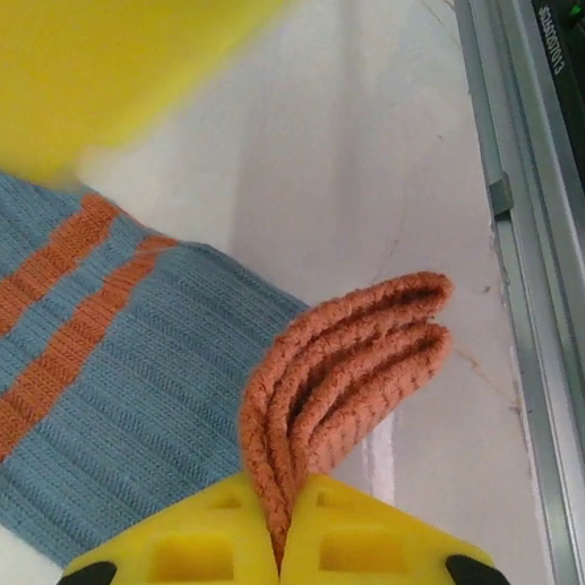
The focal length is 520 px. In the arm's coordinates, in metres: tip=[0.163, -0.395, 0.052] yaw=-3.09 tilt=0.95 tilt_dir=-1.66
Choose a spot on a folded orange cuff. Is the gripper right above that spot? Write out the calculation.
Folded orange cuff: at (345, 372)
Spot straight below the gripper: (253, 524)
Gap right in the picture ≈ 0.010 m
Gap up in the picture ≈ 0.023 m
Picture right, in the arm's axes = (cos(yaw), sin(yaw)) = (cos(-3.09), sin(-3.09)) = (-0.999, -0.052)
Picture up, in the arm's axes = (-sin(yaw), cos(yaw)) = (0.052, -0.999)
Move = gap right * picture right + gap up * picture up = 0.010 * (-0.999, -0.052) + 0.023 * (0.052, -0.999) = (-0.009, -0.023) m
Goal = tip + move = (0.163, -0.395) + (-0.009, -0.023) = (0.154, -0.418) m
Length of the move = sqrt((-0.009)^2 + (-0.023)^2) = 0.025 m
Lined up (within 0.02 m)? 0.025 >= 0.02, so no
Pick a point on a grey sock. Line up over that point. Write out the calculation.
Grey sock: at (75, 378)
Spot straight below the gripper: (253, 524)
Gap right in the picture ≈ -0.045 m
Gap up in the picture ≈ 0.030 m
Picture right, in the arm's axes = (cos(yaw), sin(yaw)) = (cos(-3.09), sin(-3.09)) = (-0.999, -0.052)
Picture up, in the arm's axes = (-sin(yaw), cos(yaw)) = (0.052, -0.999)
Move = gap right * picture right + gap up * picture up = -0.045 * (-0.999, -0.052) + 0.030 * (0.052, -0.999) = (0.047, -0.028) m
Goal = tip + move = (0.163, -0.395) + (0.047, -0.028) = (0.210, -0.423) m
Length of the move = sqrt(0.047^2 + (-0.028)^2) = 0.055 m
Lined up before moving (within 0.02 m)? 0.055 >= 0.02, so no
